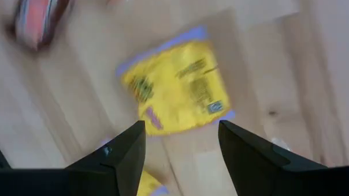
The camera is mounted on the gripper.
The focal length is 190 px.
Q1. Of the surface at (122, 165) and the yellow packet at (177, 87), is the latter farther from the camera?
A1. Yes.

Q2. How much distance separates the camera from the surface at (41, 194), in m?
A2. 0.03 meters.

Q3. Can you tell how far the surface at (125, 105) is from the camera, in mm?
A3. 175 millimeters.

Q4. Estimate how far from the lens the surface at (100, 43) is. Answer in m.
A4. 0.16 meters.

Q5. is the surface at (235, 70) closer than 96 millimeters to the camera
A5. No.

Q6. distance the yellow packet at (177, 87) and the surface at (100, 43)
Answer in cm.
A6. 8 centimeters.

